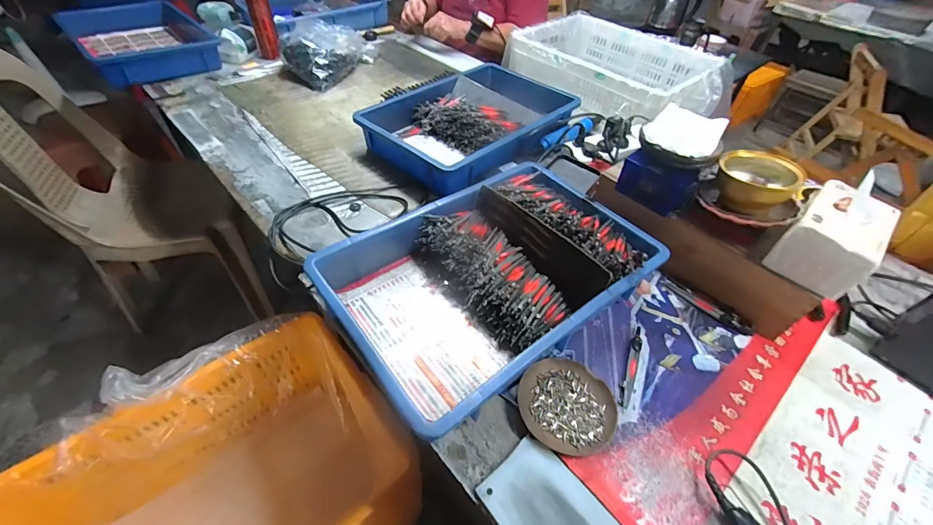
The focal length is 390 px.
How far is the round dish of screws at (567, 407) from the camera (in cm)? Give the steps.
Endpoints: (518, 407), (617, 407)
Real span ≈ 11.8 cm
Span in pixels = 617 - 518 = 99 px
Depth = focal length · real span / span in pixels = 390 · 11.8 / 99 = 46.5 cm
